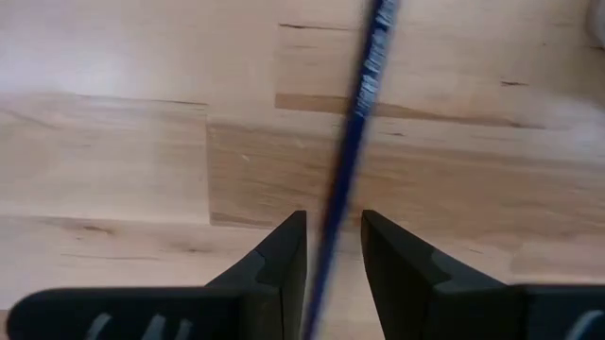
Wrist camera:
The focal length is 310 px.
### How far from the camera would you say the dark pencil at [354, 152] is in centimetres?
about 10.5 centimetres

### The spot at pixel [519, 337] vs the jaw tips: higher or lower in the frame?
lower

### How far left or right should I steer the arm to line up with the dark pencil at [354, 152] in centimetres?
right: 0.5 centimetres

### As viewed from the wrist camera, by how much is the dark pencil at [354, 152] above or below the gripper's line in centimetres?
up: 2.4 centimetres

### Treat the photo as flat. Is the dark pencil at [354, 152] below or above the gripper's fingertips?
above

